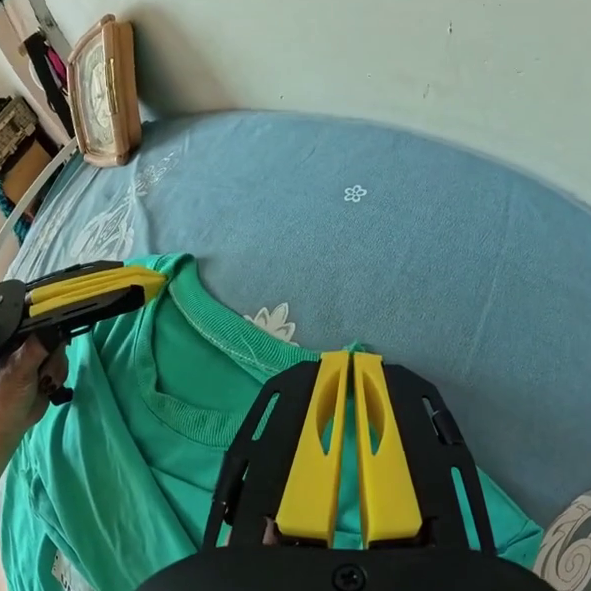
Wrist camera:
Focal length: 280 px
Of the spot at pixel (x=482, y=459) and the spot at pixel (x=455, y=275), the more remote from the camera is the spot at pixel (x=455, y=275).
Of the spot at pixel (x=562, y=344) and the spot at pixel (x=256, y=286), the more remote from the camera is the spot at pixel (x=256, y=286).
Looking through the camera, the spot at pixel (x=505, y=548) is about 9cm away.
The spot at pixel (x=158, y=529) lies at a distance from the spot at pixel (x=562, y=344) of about 38cm.
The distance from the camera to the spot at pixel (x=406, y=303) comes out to 22cm.
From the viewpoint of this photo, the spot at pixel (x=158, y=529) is 17cm away.
